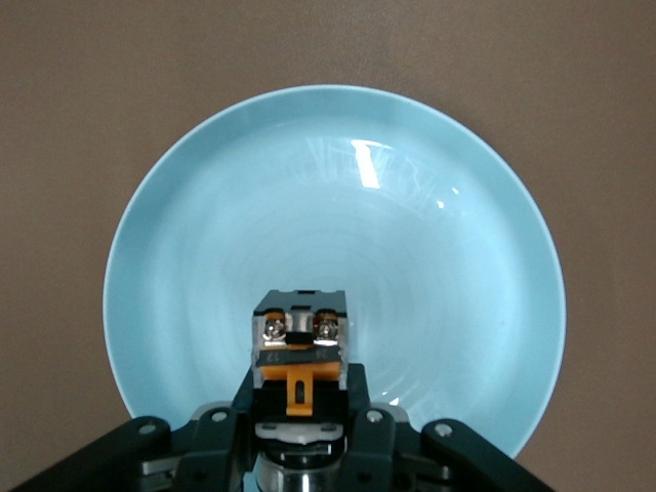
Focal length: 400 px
<question>Find a switch. Give the pixel, then the depth in centimetres.</question>
<answer>x=300, y=350, 12.9 centimeters</answer>
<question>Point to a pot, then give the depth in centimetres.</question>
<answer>Not found</answer>
<question>I'd like the distance from the camera to the blue plate at pixel x=338, y=205. Measure in centimetres.</question>
<answer>17.0</answer>
